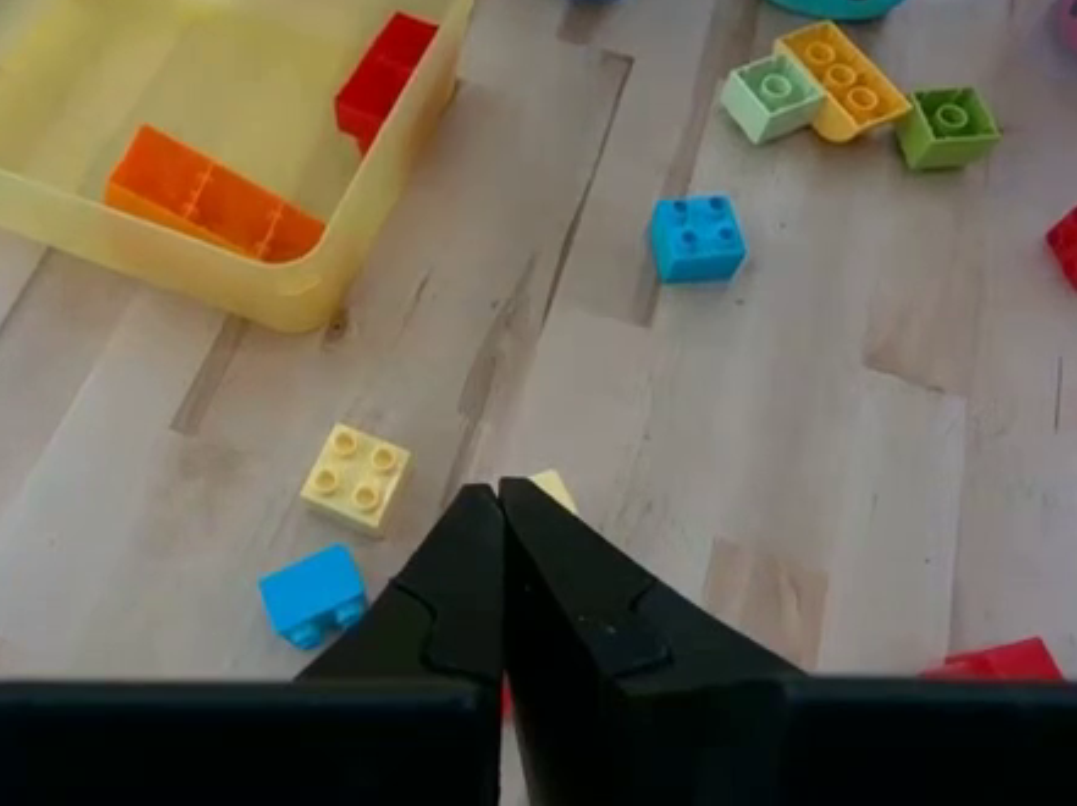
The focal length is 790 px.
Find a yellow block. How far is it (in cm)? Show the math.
Position in the image: (357, 475)
Edges: (339, 515), (374, 435)
Apparent size = sqrt((374 - 339)**2 + (515 - 435)**2) = 87 px
Physical size ~ 3.3 cm
Depth = focal length * physical size / apparent size = 790 * 3.3 / 87 = 30.0 cm
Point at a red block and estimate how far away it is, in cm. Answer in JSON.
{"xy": [384, 74], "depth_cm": 35.5}
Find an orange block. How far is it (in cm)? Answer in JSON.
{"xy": [211, 191], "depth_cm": 31.7}
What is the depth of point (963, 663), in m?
0.274
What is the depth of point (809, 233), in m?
0.361
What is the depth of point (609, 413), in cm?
32.5
